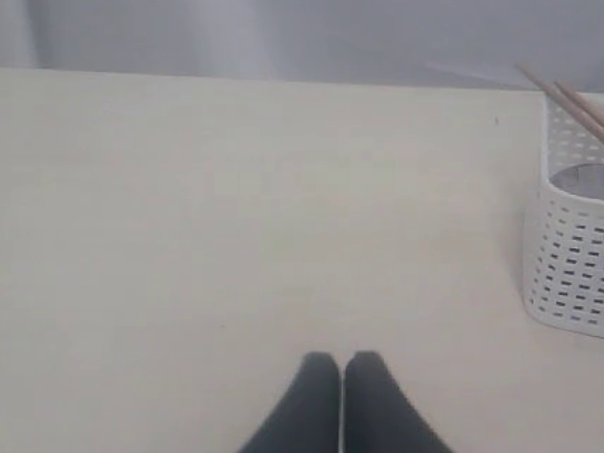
Question: Along the viewing direction, how far away is the spot at x=357, y=21? In inches, please. Leave out the unit.
Answer: 30.6

Question: Checking: how far is the spot at x=175, y=7 from my camera right now? In inches, please. Leave out the unit.
Answer: 29.8

Question: For this image, determine the depth of the spot at x=24, y=345. In inches, please. Leave out the unit.
Answer: 14.8

